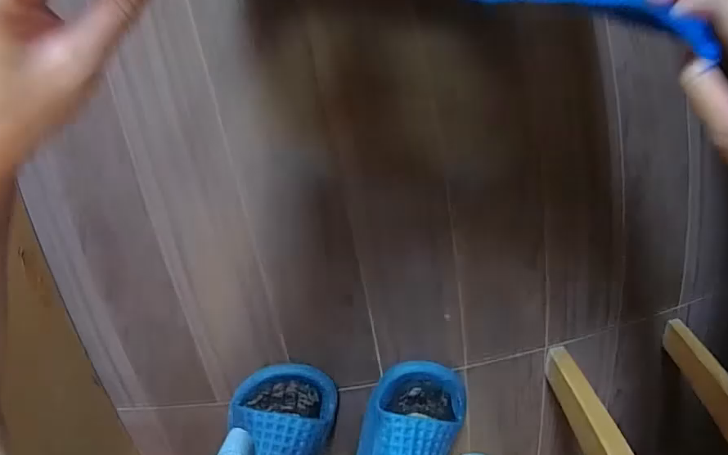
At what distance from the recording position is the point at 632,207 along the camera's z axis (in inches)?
19.72

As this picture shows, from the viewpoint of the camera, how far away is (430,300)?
1.733 feet

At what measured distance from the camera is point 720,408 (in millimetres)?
421

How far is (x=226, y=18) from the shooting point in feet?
1.385

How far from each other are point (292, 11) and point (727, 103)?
0.370 meters

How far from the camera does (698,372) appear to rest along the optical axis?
472 mm

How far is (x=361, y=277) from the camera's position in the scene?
0.515m

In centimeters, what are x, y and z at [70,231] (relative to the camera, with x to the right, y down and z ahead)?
(-32.0, 0.7, 48.3)

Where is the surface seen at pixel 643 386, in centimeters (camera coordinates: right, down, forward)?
(38.6, 21.2, 57.9)

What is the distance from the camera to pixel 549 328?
547mm

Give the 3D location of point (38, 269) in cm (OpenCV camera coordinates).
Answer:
(-35.3, 5.1, 46.6)

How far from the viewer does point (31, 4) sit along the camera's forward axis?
0.433 ft

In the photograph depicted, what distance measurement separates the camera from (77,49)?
15.1 cm
